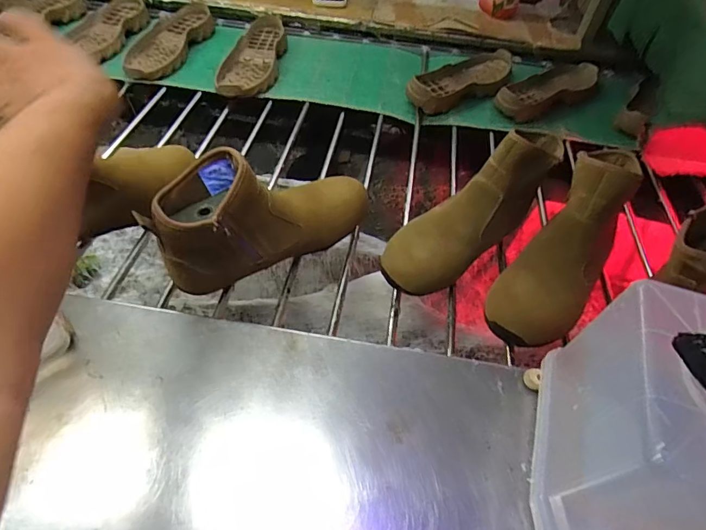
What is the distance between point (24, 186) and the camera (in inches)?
9.47

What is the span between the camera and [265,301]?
2.095 ft

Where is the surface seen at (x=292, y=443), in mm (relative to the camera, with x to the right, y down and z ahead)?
(-56, 166, 397)

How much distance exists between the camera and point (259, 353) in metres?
0.452

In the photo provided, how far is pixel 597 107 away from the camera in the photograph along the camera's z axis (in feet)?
2.873

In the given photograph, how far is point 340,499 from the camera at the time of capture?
36.9cm

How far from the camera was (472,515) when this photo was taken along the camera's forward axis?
367mm

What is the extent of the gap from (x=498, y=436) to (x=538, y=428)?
0.038 metres

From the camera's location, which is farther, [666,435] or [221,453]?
[221,453]

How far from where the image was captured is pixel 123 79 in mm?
845

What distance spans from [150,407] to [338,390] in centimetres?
18.1

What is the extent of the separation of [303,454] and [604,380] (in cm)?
26.1

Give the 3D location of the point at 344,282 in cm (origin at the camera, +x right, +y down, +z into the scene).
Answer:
(-1.2, 2.3, 55.5)

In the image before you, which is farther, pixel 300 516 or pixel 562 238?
pixel 562 238

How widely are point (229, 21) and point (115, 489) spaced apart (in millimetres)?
1008

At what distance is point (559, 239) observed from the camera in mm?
495

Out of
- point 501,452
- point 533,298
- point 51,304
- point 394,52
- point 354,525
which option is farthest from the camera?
point 394,52

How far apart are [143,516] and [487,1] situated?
1161mm

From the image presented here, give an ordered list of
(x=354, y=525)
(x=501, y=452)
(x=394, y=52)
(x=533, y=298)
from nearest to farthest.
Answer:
(x=354, y=525) → (x=501, y=452) → (x=533, y=298) → (x=394, y=52)

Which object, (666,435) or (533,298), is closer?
(666,435)

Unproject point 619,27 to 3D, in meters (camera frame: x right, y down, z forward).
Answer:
(0.543, -0.483, 0.872)

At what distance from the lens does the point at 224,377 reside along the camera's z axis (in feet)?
1.424
